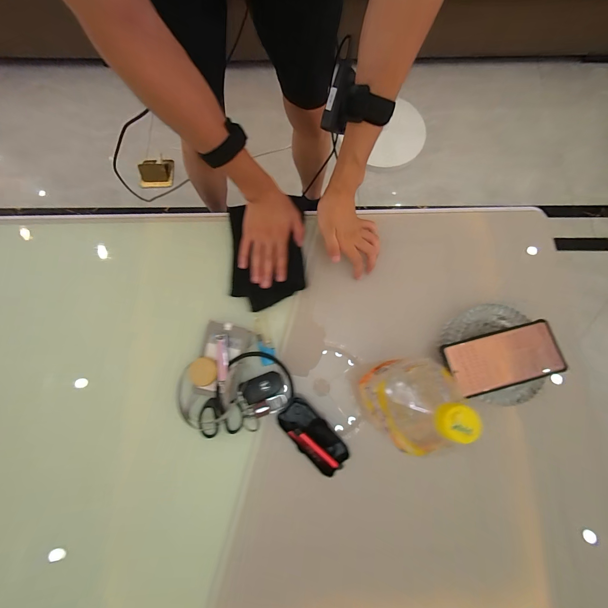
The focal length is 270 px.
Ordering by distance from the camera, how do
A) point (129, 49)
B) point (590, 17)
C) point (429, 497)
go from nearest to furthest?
point (129, 49) → point (590, 17) → point (429, 497)

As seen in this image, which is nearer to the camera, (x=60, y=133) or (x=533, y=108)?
(x=60, y=133)

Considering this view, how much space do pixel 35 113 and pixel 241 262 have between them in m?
1.287

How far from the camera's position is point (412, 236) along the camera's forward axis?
145.6cm

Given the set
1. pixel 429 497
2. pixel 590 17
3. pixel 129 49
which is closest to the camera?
pixel 129 49

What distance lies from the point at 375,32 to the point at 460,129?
120.1cm

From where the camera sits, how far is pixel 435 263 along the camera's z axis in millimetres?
1443

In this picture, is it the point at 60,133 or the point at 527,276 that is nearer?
the point at 60,133

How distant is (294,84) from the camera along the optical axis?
19.02 inches

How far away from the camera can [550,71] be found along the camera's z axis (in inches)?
48.10

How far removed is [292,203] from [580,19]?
4.971 ft

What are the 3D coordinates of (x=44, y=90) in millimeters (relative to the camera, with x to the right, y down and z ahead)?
(-996, -819, 1042)

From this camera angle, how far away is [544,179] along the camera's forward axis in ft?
3.523

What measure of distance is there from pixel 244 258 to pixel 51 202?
99.9 cm

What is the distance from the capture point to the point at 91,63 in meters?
1.038

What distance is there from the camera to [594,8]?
3.315ft

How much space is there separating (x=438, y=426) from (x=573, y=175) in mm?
1429

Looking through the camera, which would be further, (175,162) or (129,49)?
(175,162)

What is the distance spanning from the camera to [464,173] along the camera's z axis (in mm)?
1109

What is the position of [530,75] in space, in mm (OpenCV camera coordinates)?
(1033, -1039, 1237)

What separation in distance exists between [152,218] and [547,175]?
4.682 ft

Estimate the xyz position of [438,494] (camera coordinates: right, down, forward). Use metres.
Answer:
(0.746, 1.055, 1.506)

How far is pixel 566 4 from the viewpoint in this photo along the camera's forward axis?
1.031m
